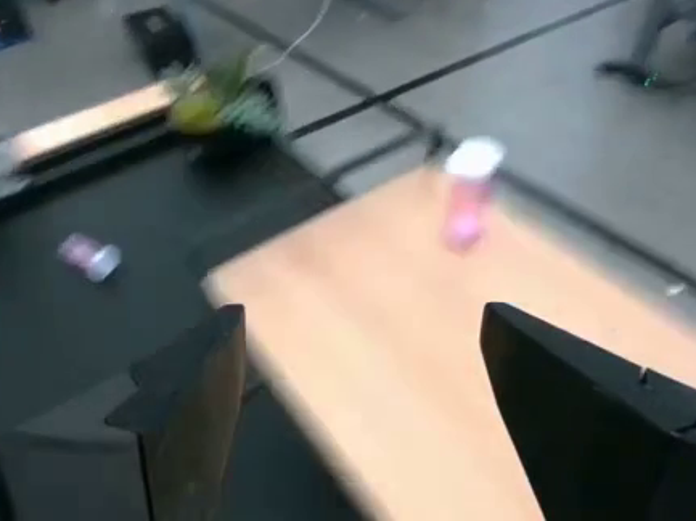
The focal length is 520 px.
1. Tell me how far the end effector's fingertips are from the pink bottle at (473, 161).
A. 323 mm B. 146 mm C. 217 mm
C. 217 mm
